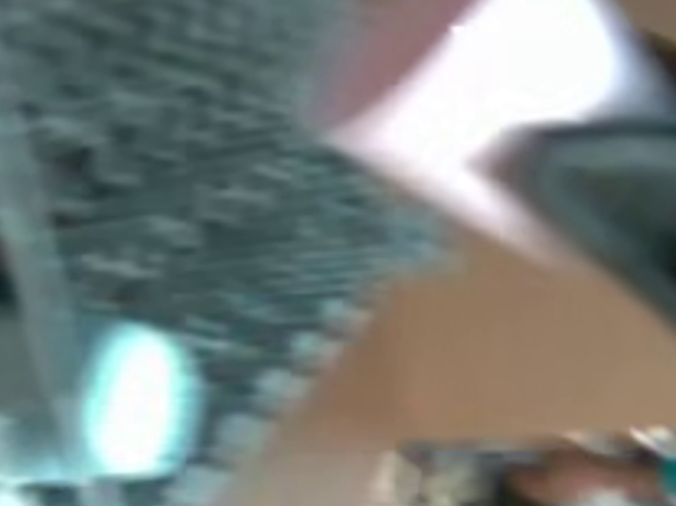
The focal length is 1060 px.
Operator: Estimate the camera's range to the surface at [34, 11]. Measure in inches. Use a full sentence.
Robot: The camera sees the surface at [34, 11] at a depth of 19.8 inches.
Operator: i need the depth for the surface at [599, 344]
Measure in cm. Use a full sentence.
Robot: The camera sees the surface at [599, 344] at a depth of 95.5 centimetres.
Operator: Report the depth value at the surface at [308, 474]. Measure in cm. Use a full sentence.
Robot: The distance from the camera to the surface at [308, 474] is 79.1 centimetres.
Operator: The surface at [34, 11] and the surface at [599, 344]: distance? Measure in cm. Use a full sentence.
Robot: The distance of the surface at [34, 11] from the surface at [599, 344] is about 60.9 centimetres.
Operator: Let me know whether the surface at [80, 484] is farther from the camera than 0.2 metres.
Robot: Yes.
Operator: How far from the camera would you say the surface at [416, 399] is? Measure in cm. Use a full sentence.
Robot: In this image, the depth of the surface at [416, 399] is roughly 101.5 centimetres.
